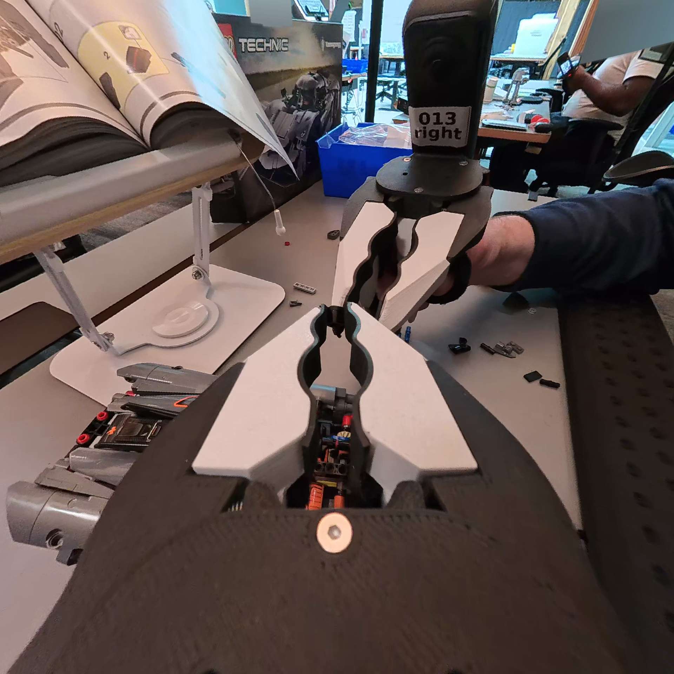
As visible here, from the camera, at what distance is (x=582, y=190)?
2049 mm

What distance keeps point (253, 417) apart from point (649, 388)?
351 millimetres

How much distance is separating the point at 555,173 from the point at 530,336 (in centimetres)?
200.1

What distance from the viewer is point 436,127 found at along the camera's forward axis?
0.624ft

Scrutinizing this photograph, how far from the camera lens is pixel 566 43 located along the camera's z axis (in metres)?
3.840

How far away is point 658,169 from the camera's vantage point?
432 mm

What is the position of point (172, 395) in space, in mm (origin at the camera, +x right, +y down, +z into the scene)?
(-115, 41, 197)

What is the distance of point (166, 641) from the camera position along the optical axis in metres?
0.038

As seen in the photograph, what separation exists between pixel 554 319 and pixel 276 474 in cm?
40.0

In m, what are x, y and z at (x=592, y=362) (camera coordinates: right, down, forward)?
(0.249, 0.025, 0.276)

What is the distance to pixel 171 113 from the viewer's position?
0.200 meters

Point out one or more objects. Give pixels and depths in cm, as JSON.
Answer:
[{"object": "grey Lego car", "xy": [138, 431], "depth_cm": 17.1}, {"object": "black perforated mat", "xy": [619, 401], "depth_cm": 24.5}, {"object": "open instruction book", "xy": [109, 91], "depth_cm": 18.5}, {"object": "blue bin", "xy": [350, 168], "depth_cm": 56.4}, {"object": "white stand", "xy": [175, 321], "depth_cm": 32.8}]

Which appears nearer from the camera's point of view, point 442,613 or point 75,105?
point 442,613

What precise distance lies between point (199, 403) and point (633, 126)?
83.73 inches

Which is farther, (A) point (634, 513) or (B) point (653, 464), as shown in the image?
(B) point (653, 464)

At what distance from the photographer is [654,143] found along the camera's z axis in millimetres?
3058

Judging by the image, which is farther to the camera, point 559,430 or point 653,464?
point 559,430

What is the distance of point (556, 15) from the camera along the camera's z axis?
13.343 feet
